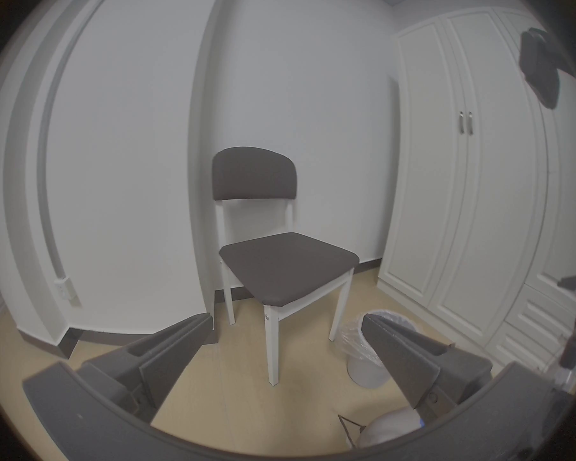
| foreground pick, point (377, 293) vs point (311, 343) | Point (311, 343). |
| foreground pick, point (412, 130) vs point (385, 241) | Point (412, 130). |
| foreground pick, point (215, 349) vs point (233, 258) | Point (233, 258). |
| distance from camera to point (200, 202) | 674 millimetres. |
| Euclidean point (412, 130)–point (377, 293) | 1049 millimetres. |
